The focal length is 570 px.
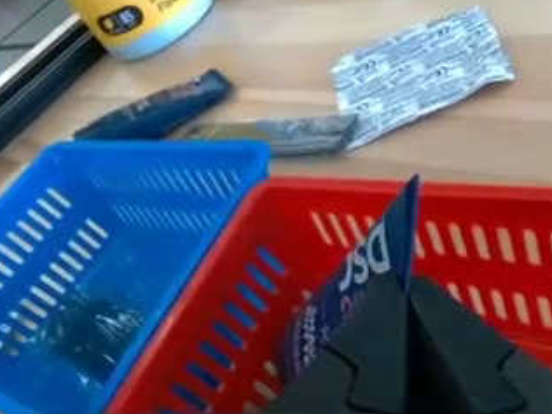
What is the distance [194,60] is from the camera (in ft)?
1.467

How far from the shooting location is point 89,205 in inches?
12.26

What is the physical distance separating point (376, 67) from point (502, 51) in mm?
73

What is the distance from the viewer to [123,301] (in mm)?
276

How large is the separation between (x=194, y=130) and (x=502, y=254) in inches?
9.73

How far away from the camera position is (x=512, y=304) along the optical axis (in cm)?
15.8

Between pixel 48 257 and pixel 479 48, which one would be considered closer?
pixel 479 48

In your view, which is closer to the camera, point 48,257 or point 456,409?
point 456,409

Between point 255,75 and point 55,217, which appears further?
point 255,75

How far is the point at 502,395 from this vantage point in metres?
0.061

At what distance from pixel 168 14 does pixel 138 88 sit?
7.0cm

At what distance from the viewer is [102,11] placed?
1.550 ft

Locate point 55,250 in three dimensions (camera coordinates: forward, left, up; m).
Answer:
(0.302, 0.109, -0.022)

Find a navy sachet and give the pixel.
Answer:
(358, 282)

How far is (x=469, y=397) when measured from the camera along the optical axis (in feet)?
0.204

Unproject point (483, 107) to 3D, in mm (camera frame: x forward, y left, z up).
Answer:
(249, -95, 46)

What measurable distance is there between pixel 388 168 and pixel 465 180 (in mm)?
39

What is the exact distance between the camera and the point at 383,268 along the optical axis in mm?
106
